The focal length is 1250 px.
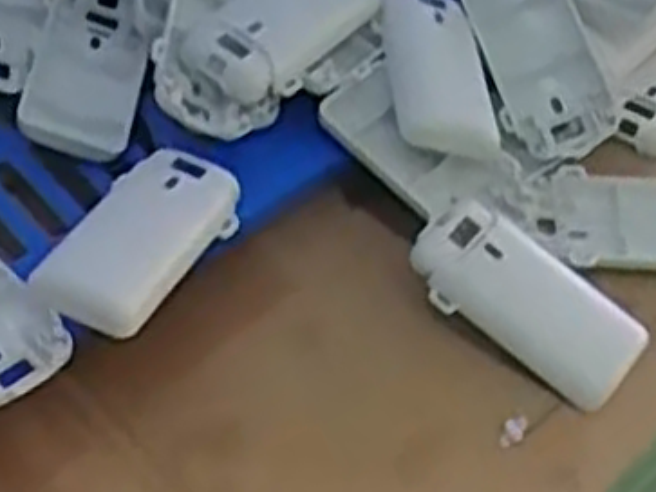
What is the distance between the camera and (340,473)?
0.46m

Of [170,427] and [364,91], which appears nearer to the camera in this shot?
[170,427]

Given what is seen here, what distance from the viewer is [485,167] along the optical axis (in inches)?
20.61

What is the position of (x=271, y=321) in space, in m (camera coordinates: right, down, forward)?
(-0.022, 0.030, 0.497)

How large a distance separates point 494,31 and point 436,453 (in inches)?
8.03

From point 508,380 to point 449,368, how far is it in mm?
23

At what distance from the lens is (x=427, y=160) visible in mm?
525

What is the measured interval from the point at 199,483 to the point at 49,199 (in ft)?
0.48

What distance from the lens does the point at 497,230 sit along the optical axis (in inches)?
19.52

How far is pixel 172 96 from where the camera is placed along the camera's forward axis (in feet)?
1.61

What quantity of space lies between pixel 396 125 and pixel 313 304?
0.281 feet

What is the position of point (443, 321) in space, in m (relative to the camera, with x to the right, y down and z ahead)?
(0.045, 0.029, 0.491)

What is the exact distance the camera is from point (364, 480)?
45.7 cm

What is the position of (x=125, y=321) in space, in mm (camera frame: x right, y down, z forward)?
(-72, 27, 446)

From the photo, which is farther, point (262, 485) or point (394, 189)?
point (394, 189)

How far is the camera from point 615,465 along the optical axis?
0.46 metres

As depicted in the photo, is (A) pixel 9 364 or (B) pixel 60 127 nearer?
(A) pixel 9 364

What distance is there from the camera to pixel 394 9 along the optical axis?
1.804ft

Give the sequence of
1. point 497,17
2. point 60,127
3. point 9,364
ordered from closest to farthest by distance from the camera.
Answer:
point 9,364
point 60,127
point 497,17

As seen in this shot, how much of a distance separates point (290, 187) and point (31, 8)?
0.14 m

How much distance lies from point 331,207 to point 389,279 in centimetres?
4.2

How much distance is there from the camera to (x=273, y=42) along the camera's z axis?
0.52 meters

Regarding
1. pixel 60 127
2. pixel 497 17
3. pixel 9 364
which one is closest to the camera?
pixel 9 364
